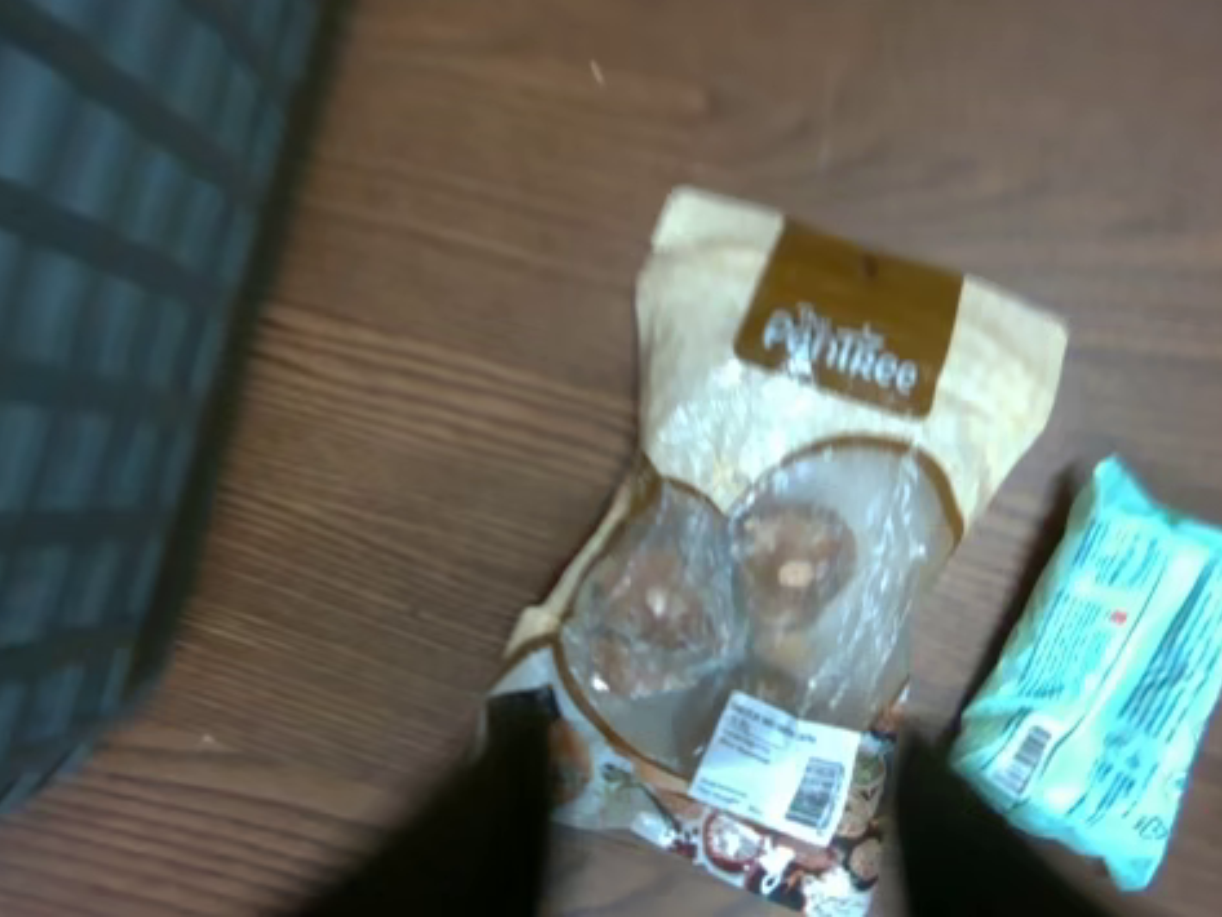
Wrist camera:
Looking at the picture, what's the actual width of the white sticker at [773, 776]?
46 millimetres
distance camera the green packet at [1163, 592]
277 millimetres
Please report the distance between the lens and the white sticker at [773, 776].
268 millimetres
